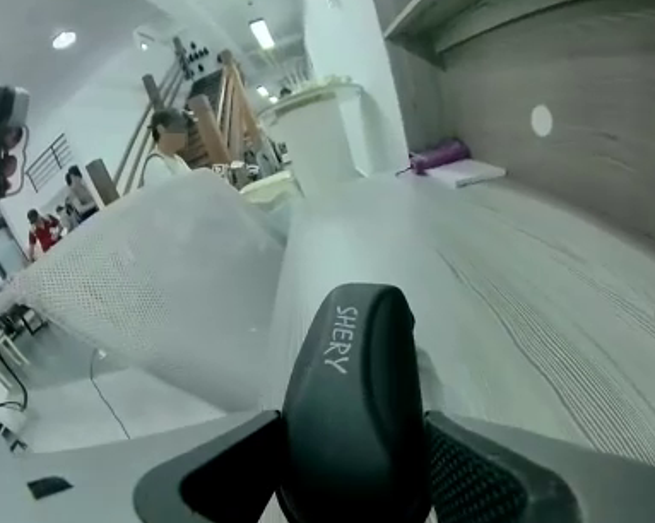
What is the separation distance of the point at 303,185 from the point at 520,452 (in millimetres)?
1278

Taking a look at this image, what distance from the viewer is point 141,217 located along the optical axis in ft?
0.948

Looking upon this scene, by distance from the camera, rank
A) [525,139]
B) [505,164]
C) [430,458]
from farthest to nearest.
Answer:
1. [505,164]
2. [525,139]
3. [430,458]

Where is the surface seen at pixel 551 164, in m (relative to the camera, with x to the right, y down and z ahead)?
(0.352, -0.165, 0.321)

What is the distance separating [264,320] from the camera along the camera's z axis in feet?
1.253

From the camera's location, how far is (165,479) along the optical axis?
49 mm

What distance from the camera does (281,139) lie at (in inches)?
45.38

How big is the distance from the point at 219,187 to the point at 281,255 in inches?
7.60

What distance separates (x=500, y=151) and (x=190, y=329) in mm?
608

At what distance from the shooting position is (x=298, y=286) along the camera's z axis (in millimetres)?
309

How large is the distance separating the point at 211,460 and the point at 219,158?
2.905m

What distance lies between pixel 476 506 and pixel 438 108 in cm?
73.0

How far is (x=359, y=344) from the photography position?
105mm

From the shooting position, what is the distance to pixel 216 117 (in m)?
2.685

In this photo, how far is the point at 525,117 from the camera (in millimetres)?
342

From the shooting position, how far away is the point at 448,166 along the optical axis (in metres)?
0.544

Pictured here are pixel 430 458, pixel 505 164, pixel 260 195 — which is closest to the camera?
pixel 430 458

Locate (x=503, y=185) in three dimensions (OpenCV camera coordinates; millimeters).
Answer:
(318, -147, 409)

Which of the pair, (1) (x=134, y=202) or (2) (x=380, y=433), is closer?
(2) (x=380, y=433)

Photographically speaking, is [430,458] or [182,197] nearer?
[430,458]

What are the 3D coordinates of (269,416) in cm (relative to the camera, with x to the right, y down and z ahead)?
(-2.4, 6.1, 9.2)

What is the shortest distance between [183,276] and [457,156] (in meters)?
0.612

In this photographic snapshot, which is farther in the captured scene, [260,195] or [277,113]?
[260,195]
